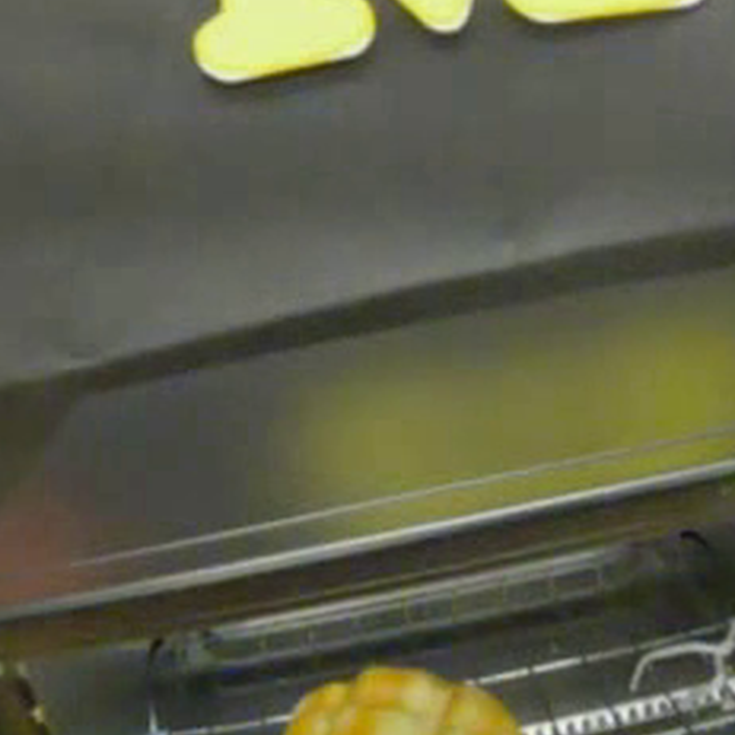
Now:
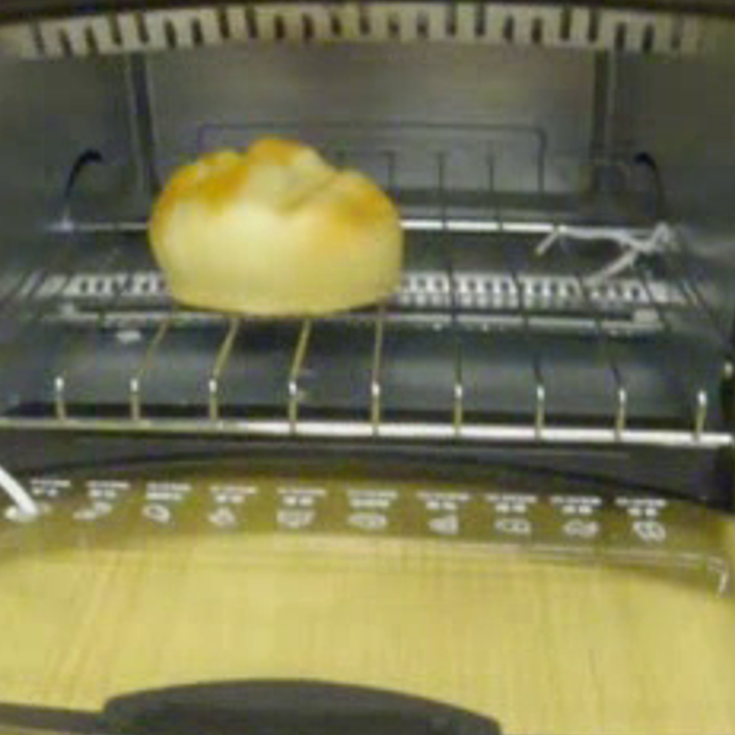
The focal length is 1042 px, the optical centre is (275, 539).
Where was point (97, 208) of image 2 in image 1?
[182, 710]
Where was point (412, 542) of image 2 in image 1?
out of view
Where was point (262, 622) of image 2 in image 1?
out of view
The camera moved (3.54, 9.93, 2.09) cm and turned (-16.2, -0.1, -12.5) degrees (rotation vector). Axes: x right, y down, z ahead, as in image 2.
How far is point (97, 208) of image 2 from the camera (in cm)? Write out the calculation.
In image 1: (182, 710)
Lens distortion: too large to triangulate
Depth by eye ~ 41.4 cm
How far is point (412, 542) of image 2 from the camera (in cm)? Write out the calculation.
In image 1: out of view, so can't triangulate
Depth by eye ~ 31.3 cm
